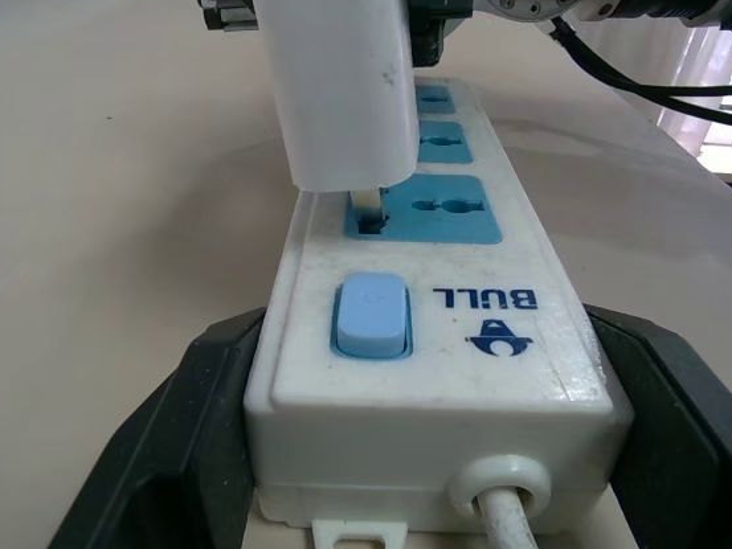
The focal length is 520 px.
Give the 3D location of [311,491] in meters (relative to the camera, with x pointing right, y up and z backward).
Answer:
(-0.009, -0.035, -0.084)

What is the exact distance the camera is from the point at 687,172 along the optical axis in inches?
9.36

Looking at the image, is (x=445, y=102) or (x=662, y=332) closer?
(x=662, y=332)

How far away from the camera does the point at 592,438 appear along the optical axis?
7.5cm

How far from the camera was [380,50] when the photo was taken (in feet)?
0.245

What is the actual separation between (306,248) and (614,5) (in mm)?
200

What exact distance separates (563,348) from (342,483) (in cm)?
4.1

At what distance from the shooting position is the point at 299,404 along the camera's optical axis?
0.238 ft

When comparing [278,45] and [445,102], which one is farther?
[445,102]

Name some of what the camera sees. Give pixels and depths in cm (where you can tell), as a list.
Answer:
- power strip (436, 316): 8.9 cm
- rounded blue switch (369, 314): 8.3 cm
- thick white cord (515, 537)
- white charger (344, 74): 7.6 cm

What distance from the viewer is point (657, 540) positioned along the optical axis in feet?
0.222

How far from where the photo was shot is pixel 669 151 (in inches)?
10.14

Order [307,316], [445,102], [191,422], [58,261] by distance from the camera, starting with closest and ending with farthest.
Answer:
1. [191,422]
2. [307,316]
3. [58,261]
4. [445,102]

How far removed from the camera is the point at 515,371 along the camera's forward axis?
0.258ft

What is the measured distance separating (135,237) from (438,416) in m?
0.124

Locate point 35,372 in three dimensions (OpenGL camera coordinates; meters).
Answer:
(-0.074, -0.022, -0.116)

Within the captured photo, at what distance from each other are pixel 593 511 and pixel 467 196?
72 millimetres

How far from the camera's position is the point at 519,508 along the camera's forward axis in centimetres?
7.8
